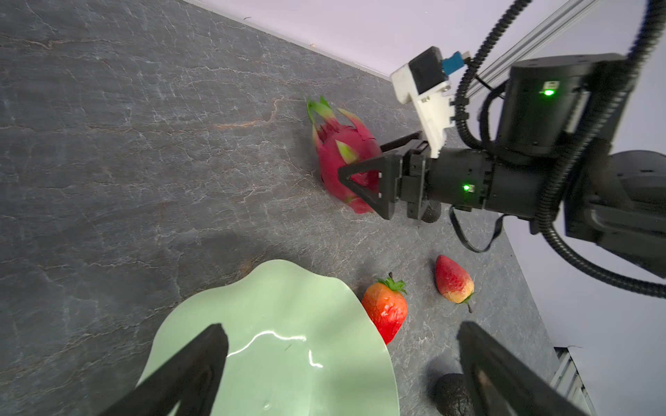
Is the dragon fruit at pixel (x=345, y=145) on the gripper's right or left side?
[A] left [B] right
[B]
Robot, how far up or down in your own frame do you need to shift to line up with the dragon fruit at pixel (x=345, y=145)?
[A] 3 centimetres up [B] 3 centimetres down
[A]
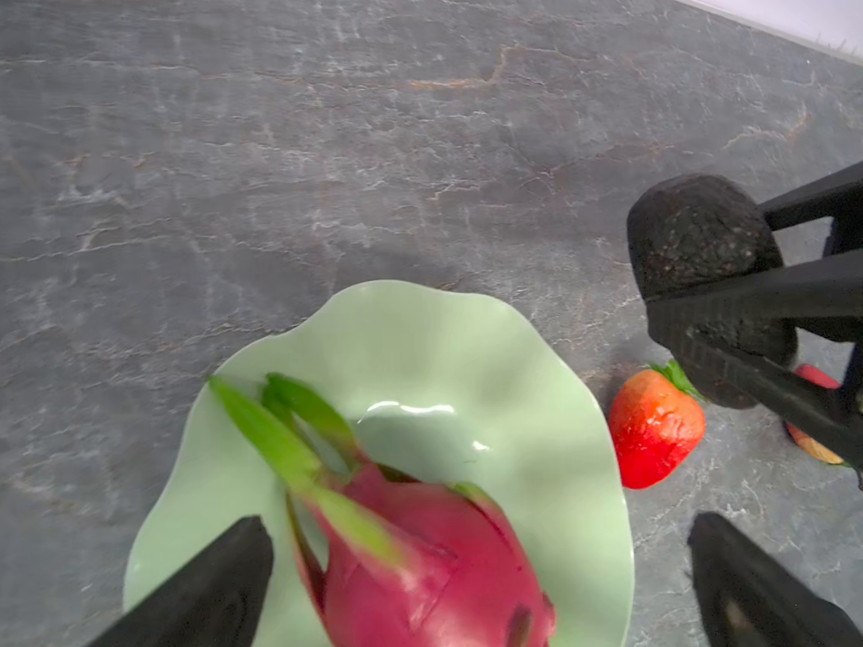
Is the dragon fruit at pixel (x=435, y=609) on the gripper's right or left side?
[A] right [B] left
[B]
Robot, how far up or down in your own frame do you need to shift to line up with the dragon fruit at pixel (x=435, y=609)?
[A] 8 centimetres down [B] 8 centimetres up
[A]
